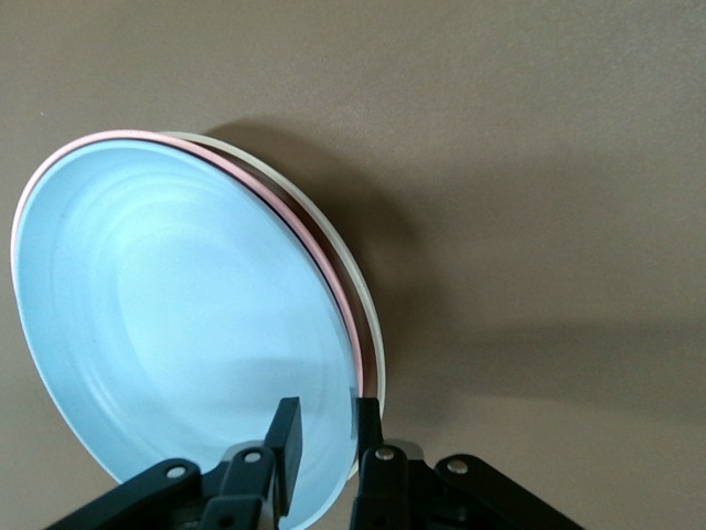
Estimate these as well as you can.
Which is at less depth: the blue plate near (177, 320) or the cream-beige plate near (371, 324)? cream-beige plate
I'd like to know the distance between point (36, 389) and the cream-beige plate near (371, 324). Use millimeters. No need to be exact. 284
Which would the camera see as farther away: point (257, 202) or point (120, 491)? point (257, 202)
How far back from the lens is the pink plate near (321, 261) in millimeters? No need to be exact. 151
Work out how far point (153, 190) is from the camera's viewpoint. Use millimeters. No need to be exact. 180
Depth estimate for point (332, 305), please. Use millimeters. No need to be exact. 153
